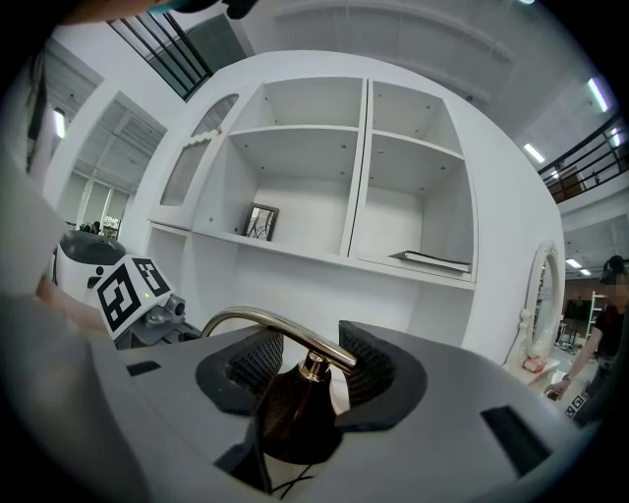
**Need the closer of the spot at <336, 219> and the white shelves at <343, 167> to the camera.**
Pretty sure it's the white shelves at <343, 167>.

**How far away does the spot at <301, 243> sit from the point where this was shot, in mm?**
It's about 544 millimetres away.

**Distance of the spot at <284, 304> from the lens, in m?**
Its depth is about 0.526 metres.

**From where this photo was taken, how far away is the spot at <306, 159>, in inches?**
18.0 inches, roughly.

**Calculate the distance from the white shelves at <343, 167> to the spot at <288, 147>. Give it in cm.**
They're about 19.1 centimetres apart.

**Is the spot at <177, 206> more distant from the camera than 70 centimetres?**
No

